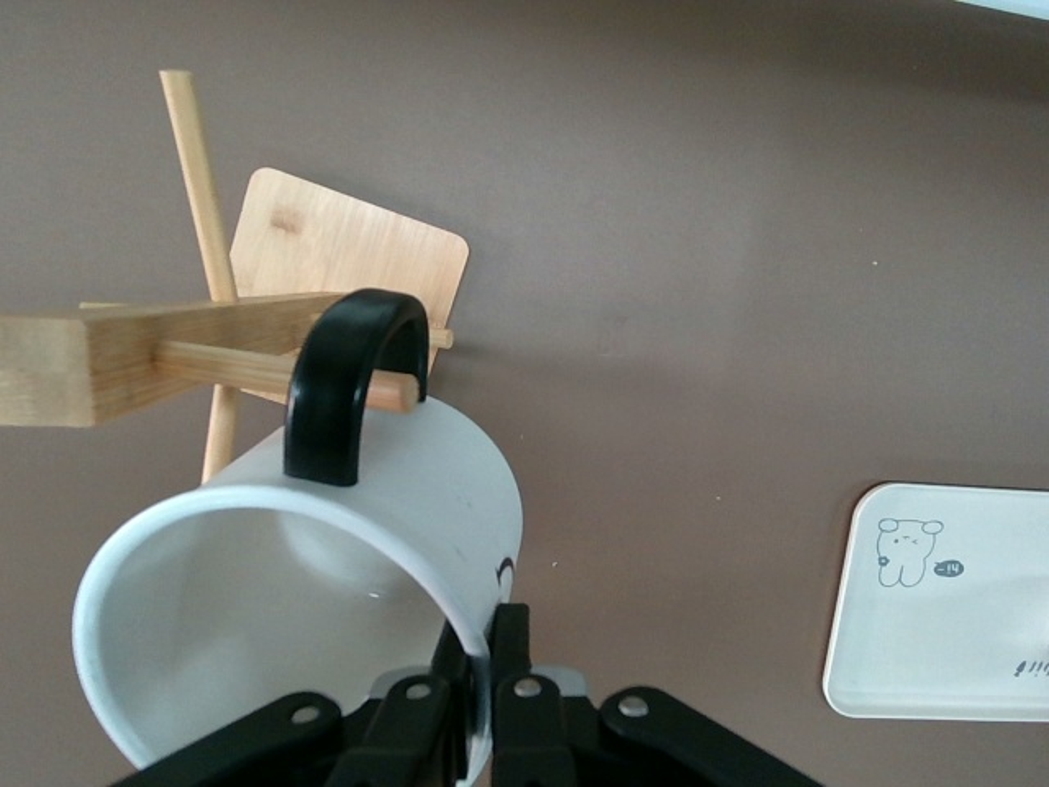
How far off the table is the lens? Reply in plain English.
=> The camera is at 48.4 centimetres.
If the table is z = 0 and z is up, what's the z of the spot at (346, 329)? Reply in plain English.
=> It's 34.2 centimetres up.
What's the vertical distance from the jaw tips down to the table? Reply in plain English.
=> I'd estimate 33.3 centimetres.
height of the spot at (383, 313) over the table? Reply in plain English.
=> It's 33.6 centimetres up.
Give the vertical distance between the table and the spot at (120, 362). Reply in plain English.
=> Its height is 31.9 centimetres.
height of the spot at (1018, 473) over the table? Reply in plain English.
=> Its height is 0.0 centimetres.
